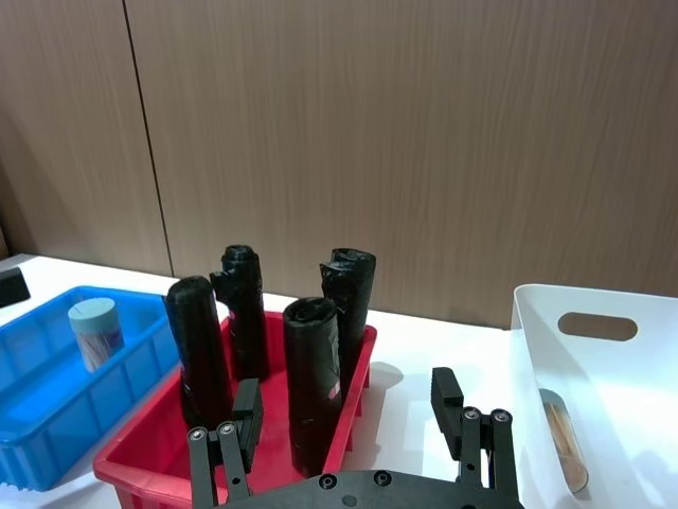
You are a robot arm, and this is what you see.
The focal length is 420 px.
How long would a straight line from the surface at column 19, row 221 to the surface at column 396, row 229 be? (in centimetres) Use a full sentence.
The distance of the surface at column 19, row 221 from the surface at column 396, row 229 is about 76.5 centimetres.
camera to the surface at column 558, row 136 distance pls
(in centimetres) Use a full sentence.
The z-distance from the camera to the surface at column 558, row 136 is 47.7 centimetres.
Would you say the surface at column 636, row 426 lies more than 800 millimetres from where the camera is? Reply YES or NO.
NO
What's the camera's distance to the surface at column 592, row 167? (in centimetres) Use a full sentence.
From where the picture was taken, the surface at column 592, row 167 is about 47.7 centimetres away.
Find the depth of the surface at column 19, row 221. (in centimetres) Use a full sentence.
Measured from the camera, the surface at column 19, row 221 is 83.3 centimetres away.
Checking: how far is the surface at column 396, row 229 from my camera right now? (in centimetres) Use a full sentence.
From where the picture was taken, the surface at column 396, row 229 is about 58.7 centimetres away.
